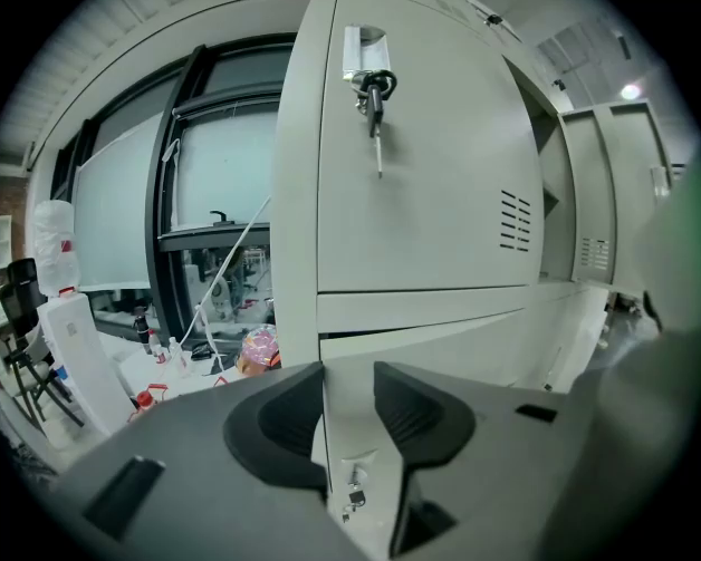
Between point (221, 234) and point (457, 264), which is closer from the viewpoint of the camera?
point (457, 264)

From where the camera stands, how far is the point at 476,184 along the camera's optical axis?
0.117m

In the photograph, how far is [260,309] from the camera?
3.950 feet

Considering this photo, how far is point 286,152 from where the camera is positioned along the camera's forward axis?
0.089m

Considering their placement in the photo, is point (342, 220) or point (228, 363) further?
point (228, 363)

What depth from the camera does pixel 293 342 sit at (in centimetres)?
11.7

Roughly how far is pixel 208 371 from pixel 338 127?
3.514 ft

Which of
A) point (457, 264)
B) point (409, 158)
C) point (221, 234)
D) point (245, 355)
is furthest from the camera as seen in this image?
point (221, 234)

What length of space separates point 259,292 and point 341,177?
1.300m

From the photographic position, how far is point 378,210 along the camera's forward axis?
0.108m

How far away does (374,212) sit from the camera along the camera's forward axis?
0.108 metres

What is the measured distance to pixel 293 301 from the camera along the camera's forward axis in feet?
0.364

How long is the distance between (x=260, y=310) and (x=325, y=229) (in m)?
1.318

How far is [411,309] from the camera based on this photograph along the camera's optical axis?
0.421ft

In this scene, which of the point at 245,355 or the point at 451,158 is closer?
the point at 451,158

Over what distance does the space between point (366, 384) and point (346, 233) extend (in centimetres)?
10.4

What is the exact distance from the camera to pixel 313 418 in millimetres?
84

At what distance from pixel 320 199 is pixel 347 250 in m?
0.038

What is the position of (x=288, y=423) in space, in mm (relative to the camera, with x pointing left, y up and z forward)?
(29, -69, 64)

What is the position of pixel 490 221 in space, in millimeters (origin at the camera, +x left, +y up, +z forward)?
(-131, 55, 127)

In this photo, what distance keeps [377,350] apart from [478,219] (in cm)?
13.9

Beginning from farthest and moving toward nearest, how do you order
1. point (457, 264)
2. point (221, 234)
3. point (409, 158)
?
point (221, 234) > point (457, 264) > point (409, 158)

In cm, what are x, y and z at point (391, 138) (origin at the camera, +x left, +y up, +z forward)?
(-3.0, 10.2, 9.8)
